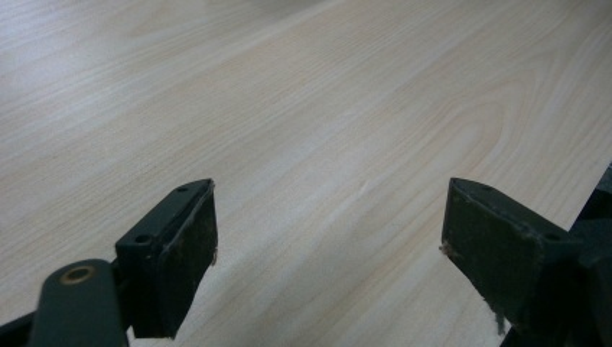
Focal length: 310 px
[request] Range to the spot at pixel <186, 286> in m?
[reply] 0.075m
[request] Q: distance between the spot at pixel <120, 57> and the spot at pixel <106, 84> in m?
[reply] 0.023m
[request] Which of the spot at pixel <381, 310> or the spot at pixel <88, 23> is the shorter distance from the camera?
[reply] the spot at pixel <381, 310>
